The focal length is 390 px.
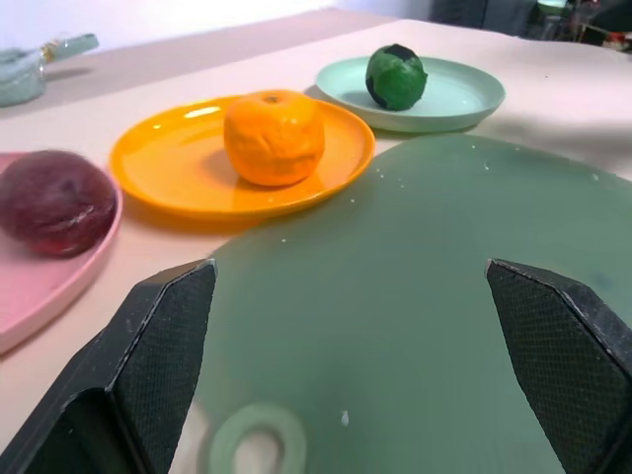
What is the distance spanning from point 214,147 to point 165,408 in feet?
0.949

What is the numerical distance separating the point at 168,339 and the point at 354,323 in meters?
0.129

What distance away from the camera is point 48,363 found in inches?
6.81

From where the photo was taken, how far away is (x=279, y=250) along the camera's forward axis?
9.11 inches

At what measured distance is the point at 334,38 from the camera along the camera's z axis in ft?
2.179

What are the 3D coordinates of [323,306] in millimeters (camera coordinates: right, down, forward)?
(3, 34, 199)

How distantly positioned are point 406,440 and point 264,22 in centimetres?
81.4

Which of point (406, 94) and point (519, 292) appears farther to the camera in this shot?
point (406, 94)

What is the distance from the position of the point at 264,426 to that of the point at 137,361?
10.3 cm

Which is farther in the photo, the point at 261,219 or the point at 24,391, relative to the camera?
the point at 261,219

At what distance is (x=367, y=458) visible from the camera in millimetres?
142

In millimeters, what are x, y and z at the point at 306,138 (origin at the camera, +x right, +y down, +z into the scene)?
(-7, -68, 265)

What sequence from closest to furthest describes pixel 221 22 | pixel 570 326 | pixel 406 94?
pixel 570 326 → pixel 406 94 → pixel 221 22

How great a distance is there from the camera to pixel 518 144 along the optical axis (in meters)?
0.343

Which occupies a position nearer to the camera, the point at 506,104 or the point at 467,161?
the point at 467,161

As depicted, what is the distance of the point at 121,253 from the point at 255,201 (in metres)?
0.089

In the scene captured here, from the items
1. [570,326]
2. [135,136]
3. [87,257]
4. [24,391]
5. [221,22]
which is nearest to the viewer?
[570,326]

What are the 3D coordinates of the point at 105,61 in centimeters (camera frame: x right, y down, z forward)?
(-30.2, -25.4, 55.0)

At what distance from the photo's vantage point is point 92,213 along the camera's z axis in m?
0.222

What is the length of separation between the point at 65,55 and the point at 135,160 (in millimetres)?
285

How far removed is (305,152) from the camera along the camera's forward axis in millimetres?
268

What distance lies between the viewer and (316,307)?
7.82 inches

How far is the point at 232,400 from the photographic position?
159 mm
